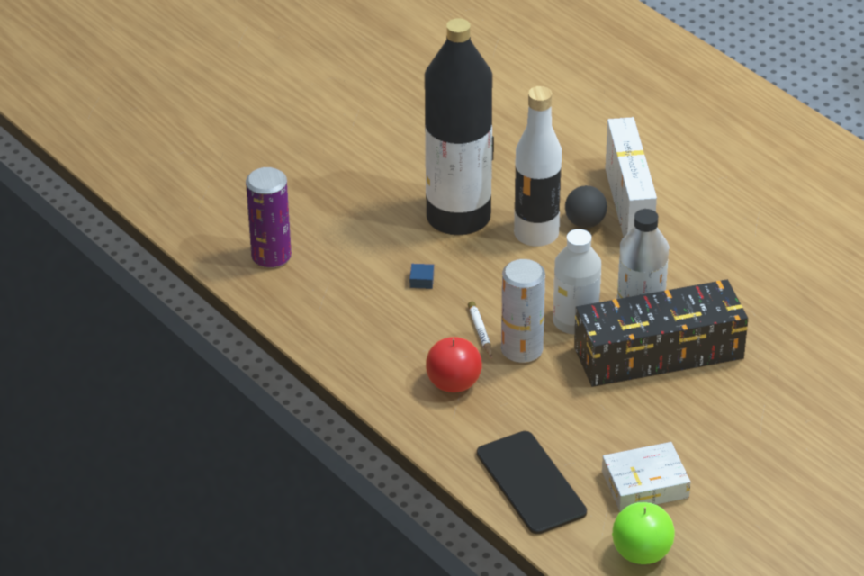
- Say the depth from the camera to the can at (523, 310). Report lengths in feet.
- 9.8 feet
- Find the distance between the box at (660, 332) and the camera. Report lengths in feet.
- 9.8 feet
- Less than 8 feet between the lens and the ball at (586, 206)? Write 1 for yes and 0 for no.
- 0
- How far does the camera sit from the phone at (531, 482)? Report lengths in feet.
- 9.5 feet
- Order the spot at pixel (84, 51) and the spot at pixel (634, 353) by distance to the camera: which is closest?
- the spot at pixel (634, 353)
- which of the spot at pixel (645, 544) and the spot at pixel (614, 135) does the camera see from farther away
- the spot at pixel (614, 135)
